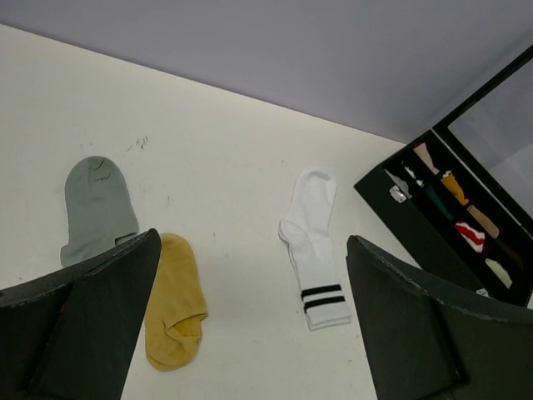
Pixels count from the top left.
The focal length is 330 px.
Which sits closer to the frame's left border: the mustard-yellow sock at <176, 300> or the white sock at <316, 246>?
the mustard-yellow sock
To push the mustard-yellow sock at <176, 300> toward the gripper, which side of it should your hand go on, left or right, as seen from the camera?
left
To carry the white sock at <316, 246> over to the grey sock at <98, 208>, should the arm head toward the right side of the frame?
no
